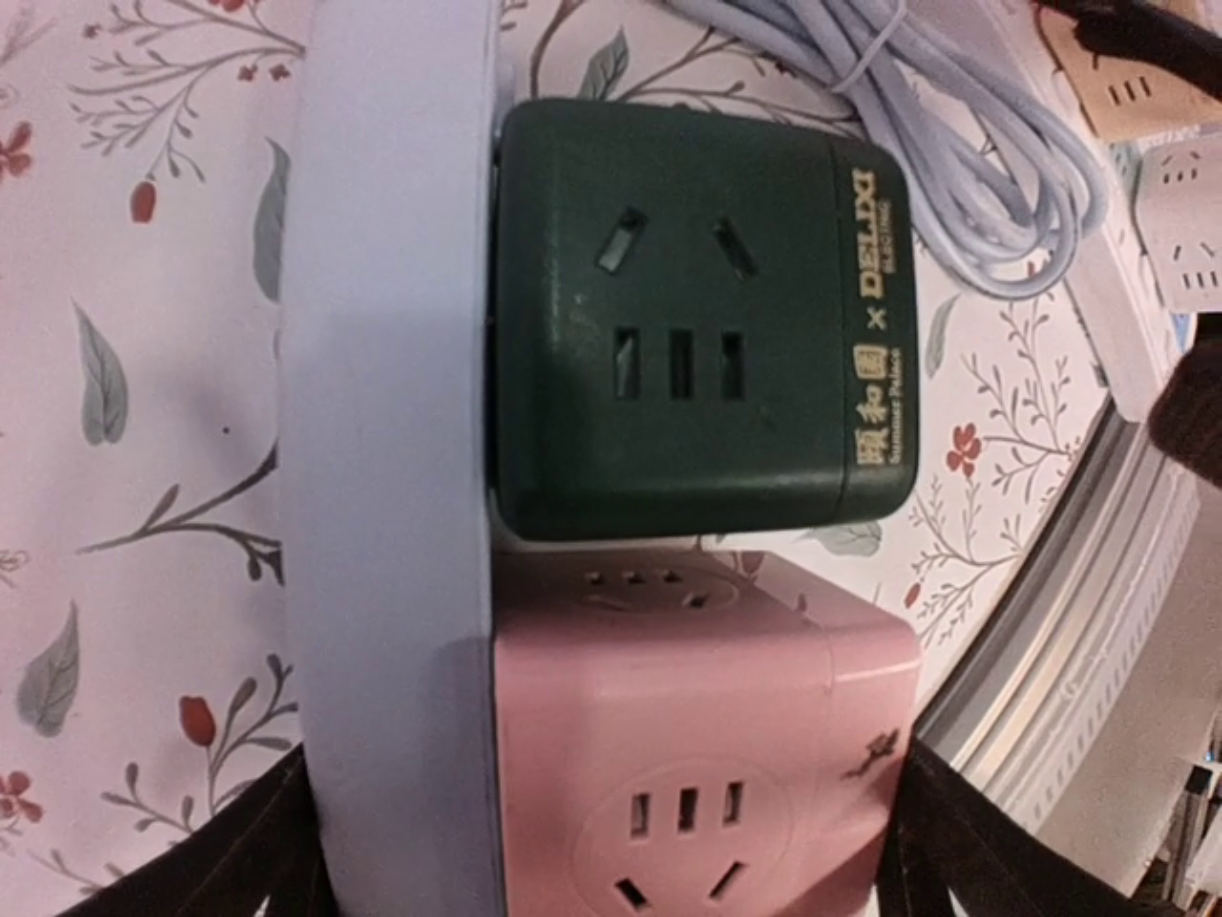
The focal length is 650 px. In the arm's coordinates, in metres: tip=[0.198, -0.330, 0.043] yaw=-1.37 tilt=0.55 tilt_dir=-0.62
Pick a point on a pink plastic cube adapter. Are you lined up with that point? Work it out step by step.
Pink plastic cube adapter: at (701, 730)
Spot straight below the gripper: (607, 786)
Gap right in the picture ≈ 0.004 m
Gap up in the picture ≈ 0.019 m
Picture right, in the arm's axes = (cos(yaw), sin(yaw)) = (cos(-1.37), sin(-1.37)) = (0.199, -0.980)
Picture up, in the arm's axes = (-sin(yaw), cos(yaw)) = (0.980, 0.199)
Move = gap right × picture right + gap up × picture up = 0.004 × (0.199, -0.980) + 0.019 × (0.980, 0.199) = (0.019, 0.000) m
Target = tip + move = (0.198, -0.330) + (0.019, 0.000) = (0.217, -0.330) m
Length of the move = √(0.019² + 0.000²) = 0.019 m
Lined up (within 0.02 m)? 0.019 < 0.02, so yes
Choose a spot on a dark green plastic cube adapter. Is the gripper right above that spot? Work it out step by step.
Dark green plastic cube adapter: at (707, 291)
Spot straight below the gripper: (607, 786)
Gap right in the picture ≈ 0.005 m
Gap up in the picture ≈ 0.073 m
Picture right, in the arm's axes = (cos(yaw), sin(yaw)) = (cos(-1.37), sin(-1.37)) = (0.199, -0.980)
Picture up, in the arm's axes = (-sin(yaw), cos(yaw)) = (0.980, 0.199)
Move = gap right × picture right + gap up × picture up = 0.005 × (0.199, -0.980) + 0.073 × (0.980, 0.199) = (0.073, 0.010) m
Target = tip + move = (0.198, -0.330) + (0.073, 0.010) = (0.271, -0.320) m
Length of the move = √(0.073² + 0.010²) = 0.074 m
Lined up (within 0.02 m)? 0.074 ≥ 0.02, so no
